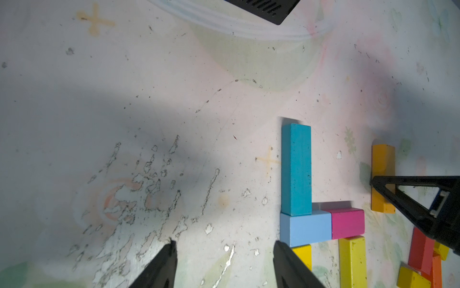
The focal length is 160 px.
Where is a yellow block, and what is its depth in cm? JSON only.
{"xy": [352, 246], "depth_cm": 19.0}
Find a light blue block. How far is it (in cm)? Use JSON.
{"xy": [307, 229], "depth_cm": 16.5}
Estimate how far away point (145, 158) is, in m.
0.13
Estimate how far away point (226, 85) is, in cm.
15.8
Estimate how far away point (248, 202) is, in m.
0.16
